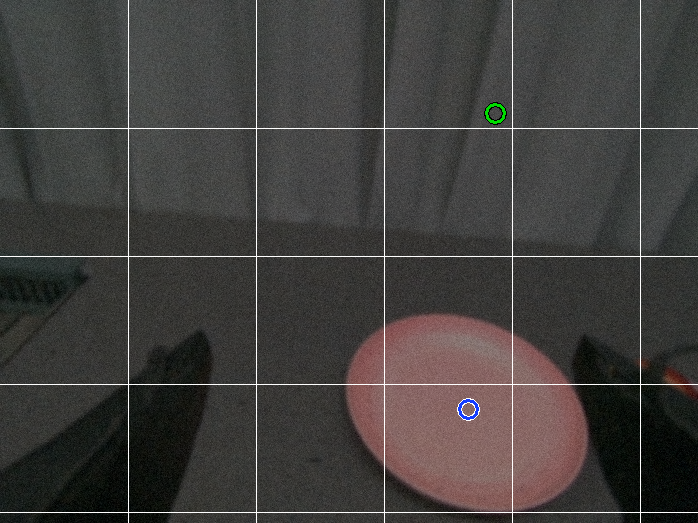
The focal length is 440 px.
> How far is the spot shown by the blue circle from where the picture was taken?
42.9 centimetres
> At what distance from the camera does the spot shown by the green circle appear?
62.5 centimetres
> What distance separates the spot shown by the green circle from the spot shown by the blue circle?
42.3 centimetres
